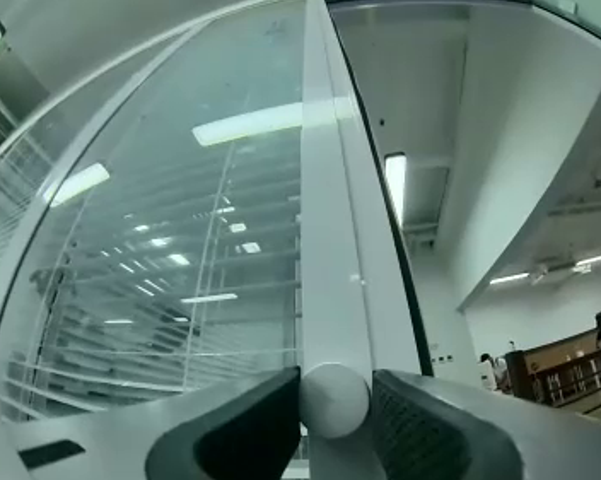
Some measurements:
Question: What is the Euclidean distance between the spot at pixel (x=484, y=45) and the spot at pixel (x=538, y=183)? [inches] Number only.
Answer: 51.2

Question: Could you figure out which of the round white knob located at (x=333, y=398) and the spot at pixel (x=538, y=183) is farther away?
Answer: spot at pixel (x=538, y=183)

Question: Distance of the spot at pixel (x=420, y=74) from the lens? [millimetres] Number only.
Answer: 2085

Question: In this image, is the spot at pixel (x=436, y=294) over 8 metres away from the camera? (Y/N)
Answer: N

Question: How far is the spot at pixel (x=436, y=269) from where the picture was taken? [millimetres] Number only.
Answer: 3670

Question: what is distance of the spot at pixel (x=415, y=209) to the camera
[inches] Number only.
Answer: 132.6

